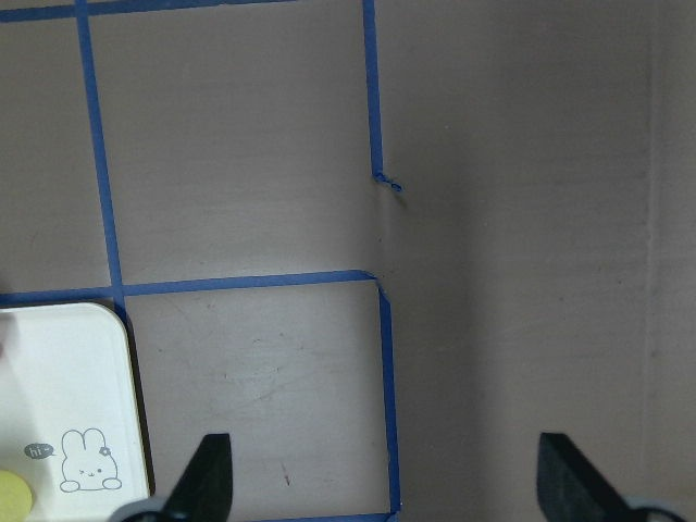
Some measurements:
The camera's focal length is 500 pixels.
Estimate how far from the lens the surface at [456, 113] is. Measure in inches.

roughly 17.0 in

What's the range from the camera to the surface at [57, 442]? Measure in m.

roughly 0.474 m

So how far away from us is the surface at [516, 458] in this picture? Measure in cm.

roughly 47.9 cm

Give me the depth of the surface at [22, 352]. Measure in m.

roughly 0.461 m

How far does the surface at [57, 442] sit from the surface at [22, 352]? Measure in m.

roughly 0.091 m

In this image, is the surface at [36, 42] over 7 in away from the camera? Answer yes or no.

yes

